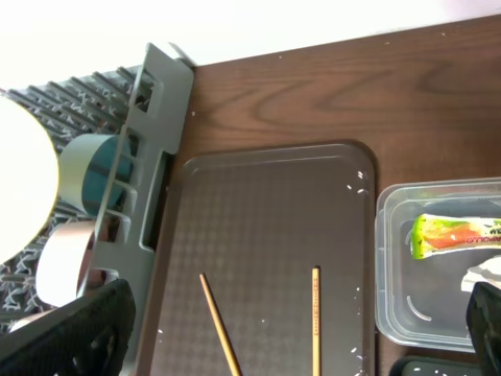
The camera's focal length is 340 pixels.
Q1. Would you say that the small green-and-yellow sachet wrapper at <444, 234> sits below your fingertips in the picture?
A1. no

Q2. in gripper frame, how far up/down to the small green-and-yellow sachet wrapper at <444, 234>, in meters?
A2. 0.11 m down

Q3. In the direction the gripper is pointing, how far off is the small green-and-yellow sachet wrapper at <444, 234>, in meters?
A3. roughly 0.22 m

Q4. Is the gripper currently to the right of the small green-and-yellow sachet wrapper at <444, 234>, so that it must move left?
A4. no

